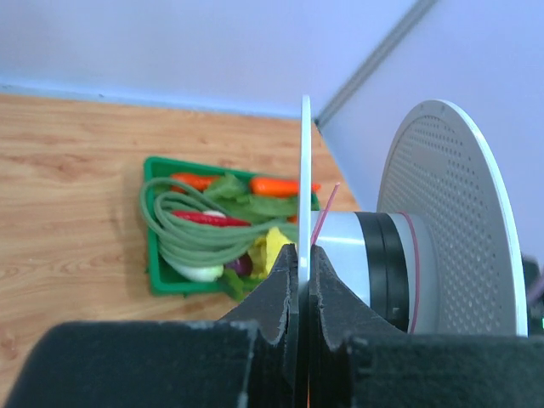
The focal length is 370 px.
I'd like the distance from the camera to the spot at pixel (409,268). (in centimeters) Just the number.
15.6
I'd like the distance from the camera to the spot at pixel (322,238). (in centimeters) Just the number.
16.5
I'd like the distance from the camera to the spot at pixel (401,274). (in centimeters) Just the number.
15.5
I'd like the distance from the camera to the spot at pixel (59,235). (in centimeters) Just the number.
57.7
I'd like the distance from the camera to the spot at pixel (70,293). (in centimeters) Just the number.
54.1
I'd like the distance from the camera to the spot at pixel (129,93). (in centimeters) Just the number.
79.1
